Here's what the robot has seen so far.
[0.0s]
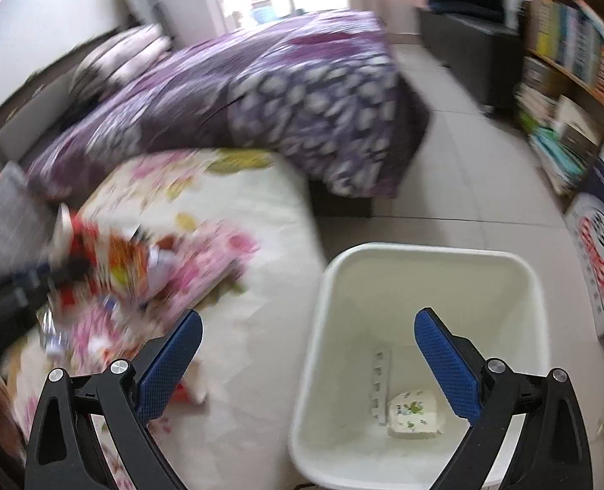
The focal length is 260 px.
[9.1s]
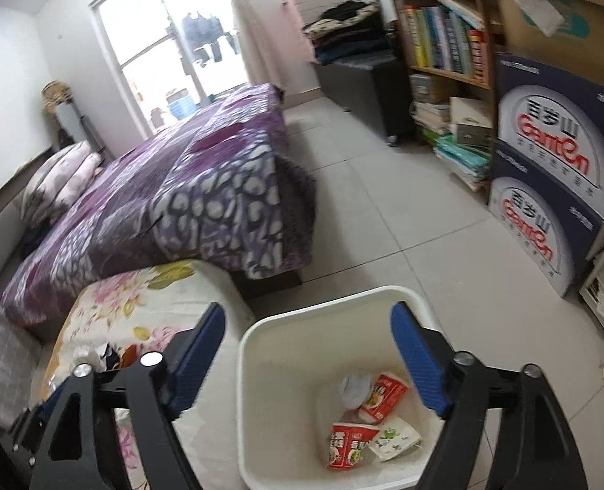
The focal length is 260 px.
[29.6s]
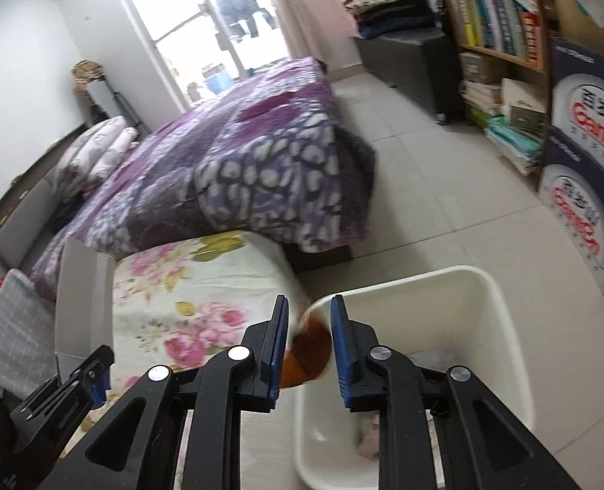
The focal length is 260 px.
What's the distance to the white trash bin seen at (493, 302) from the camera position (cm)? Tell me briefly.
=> It's roughly 21.9 cm from the lens.
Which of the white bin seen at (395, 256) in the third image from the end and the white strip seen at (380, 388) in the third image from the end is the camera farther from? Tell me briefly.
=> the white strip
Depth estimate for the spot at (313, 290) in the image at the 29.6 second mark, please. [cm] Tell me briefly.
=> Approximately 64.0 cm.
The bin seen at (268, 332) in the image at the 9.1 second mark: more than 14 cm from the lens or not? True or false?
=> true
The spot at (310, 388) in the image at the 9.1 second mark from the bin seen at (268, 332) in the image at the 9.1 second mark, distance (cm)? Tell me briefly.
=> Somewhere around 19.1 cm.
